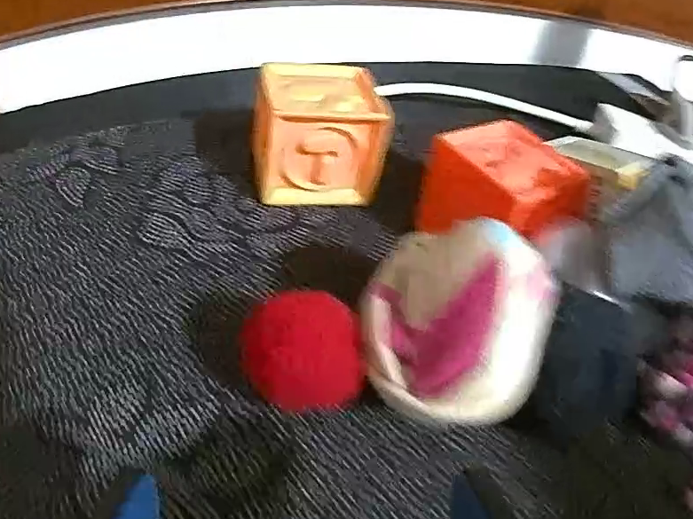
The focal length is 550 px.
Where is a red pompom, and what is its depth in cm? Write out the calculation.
Position in the image: (303, 363)
Edge pixels: (294, 291), (307, 410)
Size in the image = √((307 - 294)² + (410 - 291)²) = 120 px
True size ≈ 3.7 cm
Depth = focal length · true size / size in the image = 550 · 3.7 / 120 = 17.0 cm
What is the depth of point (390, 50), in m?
0.399
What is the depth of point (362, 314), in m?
0.171
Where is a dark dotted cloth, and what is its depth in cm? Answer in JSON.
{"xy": [17, 322], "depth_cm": 19.8}
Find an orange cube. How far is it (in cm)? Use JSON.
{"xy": [322, 126], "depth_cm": 22.7}
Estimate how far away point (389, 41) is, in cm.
39.3
